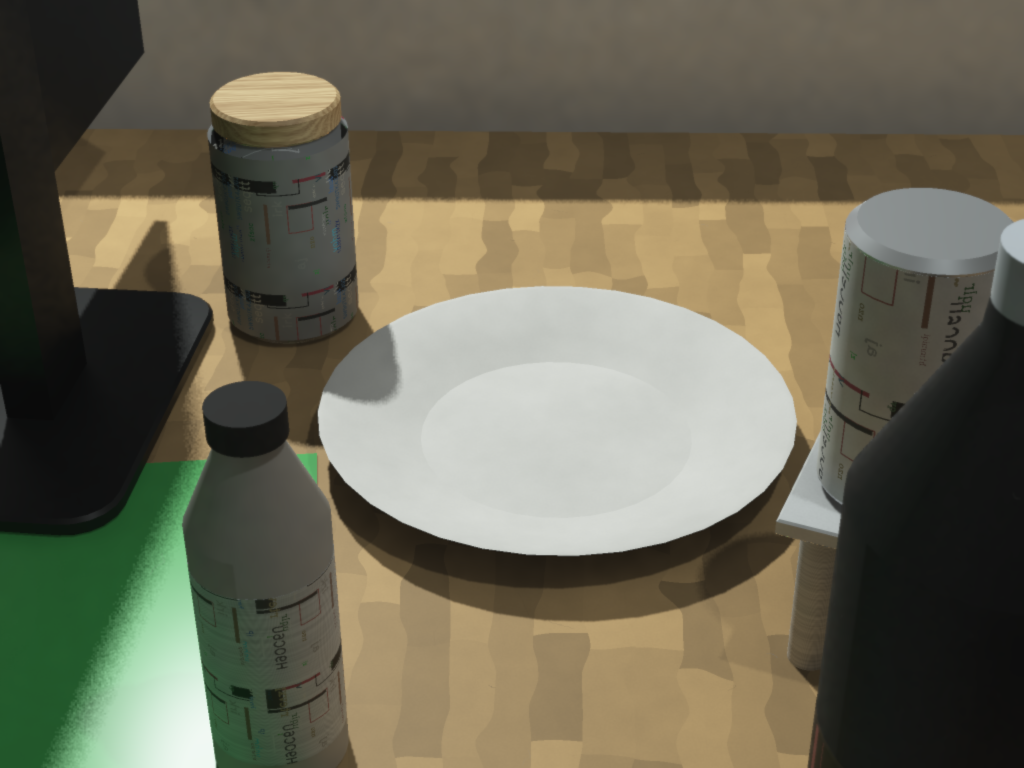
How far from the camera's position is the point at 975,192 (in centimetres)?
110.9

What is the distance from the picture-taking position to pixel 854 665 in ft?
1.484

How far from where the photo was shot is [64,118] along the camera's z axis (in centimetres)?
93.6

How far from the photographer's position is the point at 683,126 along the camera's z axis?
118.6 cm

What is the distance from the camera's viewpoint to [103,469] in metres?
0.835

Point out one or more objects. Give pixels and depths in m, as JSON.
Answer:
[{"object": "plate", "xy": [557, 420], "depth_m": 0.882}, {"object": "jar", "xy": [284, 206], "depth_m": 0.900}]

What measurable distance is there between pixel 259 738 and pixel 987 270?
0.327m

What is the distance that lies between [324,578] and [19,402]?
307mm

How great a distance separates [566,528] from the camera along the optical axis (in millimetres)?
798

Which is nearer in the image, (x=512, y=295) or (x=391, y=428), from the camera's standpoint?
(x=391, y=428)

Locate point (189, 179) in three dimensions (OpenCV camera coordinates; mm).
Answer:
(-217, -138, 1130)

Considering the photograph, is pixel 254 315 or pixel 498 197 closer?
pixel 254 315

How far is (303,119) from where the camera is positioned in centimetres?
88.2

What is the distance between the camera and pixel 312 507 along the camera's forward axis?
0.616 m

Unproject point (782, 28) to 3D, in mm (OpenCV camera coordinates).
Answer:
(184, -242, 1145)

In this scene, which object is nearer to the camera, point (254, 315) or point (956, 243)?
point (956, 243)

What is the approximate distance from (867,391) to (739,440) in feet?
0.684

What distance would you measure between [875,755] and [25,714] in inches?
15.55
